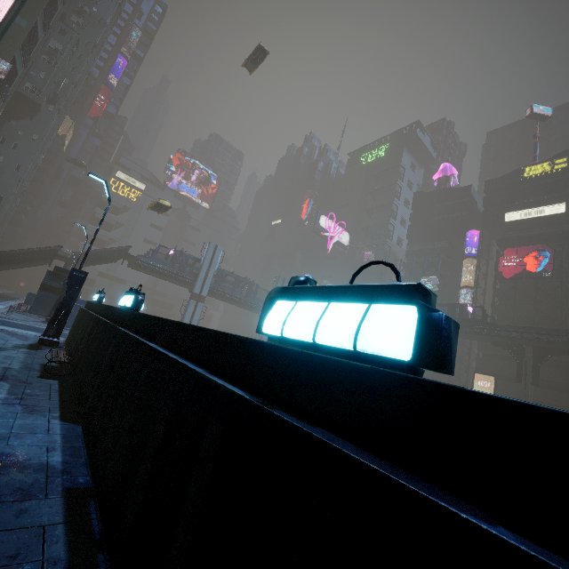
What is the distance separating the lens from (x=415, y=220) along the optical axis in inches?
2498

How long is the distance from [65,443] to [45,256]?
37370 mm

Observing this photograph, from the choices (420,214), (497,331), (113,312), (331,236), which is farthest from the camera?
(331,236)

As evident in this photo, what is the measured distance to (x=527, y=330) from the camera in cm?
3419

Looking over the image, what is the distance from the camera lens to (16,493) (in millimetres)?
2789

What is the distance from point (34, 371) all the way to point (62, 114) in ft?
229

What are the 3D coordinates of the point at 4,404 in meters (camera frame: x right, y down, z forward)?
(-4.61, 1.98, 4.68)

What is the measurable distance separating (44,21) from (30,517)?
59116 mm

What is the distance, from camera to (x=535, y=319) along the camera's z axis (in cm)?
4078

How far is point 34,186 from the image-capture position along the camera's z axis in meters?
68.2

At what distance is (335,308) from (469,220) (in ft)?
215

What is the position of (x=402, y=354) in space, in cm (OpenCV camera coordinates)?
(50, 30, 121)

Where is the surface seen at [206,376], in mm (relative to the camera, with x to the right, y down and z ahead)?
(-595, 704, 2178)

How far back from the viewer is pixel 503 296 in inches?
1754

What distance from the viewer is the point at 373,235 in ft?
254

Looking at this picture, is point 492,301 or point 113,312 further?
point 492,301

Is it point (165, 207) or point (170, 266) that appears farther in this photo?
point (170, 266)

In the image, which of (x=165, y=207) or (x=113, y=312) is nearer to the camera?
(x=113, y=312)

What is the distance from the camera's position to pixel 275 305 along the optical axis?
6.82ft

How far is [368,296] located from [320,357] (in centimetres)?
44

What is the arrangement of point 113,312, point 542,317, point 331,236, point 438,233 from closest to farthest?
point 113,312
point 542,317
point 438,233
point 331,236

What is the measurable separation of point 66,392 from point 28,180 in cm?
6703

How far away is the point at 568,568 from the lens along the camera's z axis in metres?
0.67
